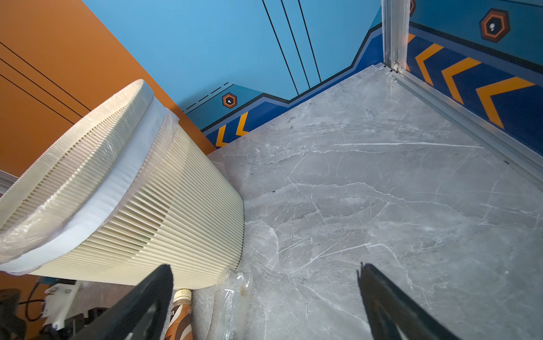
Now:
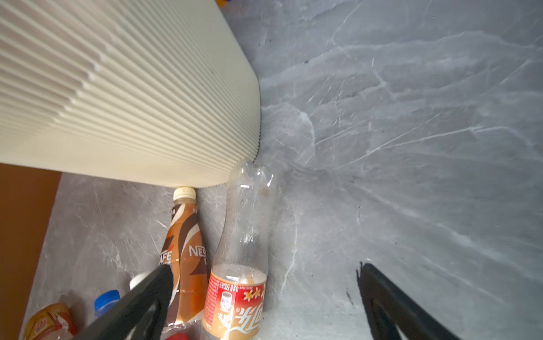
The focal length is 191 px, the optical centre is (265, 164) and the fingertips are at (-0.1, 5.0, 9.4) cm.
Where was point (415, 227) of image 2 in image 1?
[341, 319]
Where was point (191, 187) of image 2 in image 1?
[189, 289]
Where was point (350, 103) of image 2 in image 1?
[300, 223]
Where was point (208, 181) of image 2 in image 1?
[202, 284]
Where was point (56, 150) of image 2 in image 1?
[120, 273]
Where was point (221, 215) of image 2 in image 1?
[210, 314]
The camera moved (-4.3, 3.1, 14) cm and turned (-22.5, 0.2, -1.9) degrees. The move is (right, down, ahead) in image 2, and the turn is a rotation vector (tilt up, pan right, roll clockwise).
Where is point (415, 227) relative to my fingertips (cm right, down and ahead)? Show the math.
Match in image 1: (341, 319)
Lens distortion: small
With the camera's turn undone = (341, 319) rotated by (22.5, -0.2, 1.9) degrees = (323, 222)
Parallax in x = 323 - 415 = -92 px
Pixels from centre = 323 - 265 = 58 px
Depth = (focal length * move right - pixels from centre * move ahead) / parallax = (191 * (-4.3) - 58 * 14) / (-92) = (-821.3 - 812) / (-92) = -1633.3 / (-92) = 17.8 cm
Right of the camera: about 14.1 cm
Down from the camera: about 5.5 cm
From the fingertips = (right, down, depth) - fingertips = (14.1, 5.5, 17.8) - (-0.1, 5.0, 9.4) = (14.2, 0.5, 8.4) cm
Would the fingertips close on that exact spot? no
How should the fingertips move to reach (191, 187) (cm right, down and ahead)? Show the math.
Match in image 1: (189, 289)
Lens distortion: small, but non-square pixels can throw off triangulation
Depth: about 30.4 cm
Right of the camera: about -11.7 cm
Down from the camera: about 3.4 cm
From the fingertips = (right, down, depth) - fingertips = (-11.7, 3.4, 30.4) - (-0.1, 5.0, 9.4) = (-11.6, -1.6, 21.0) cm
Would the fingertips close on that exact spot? no
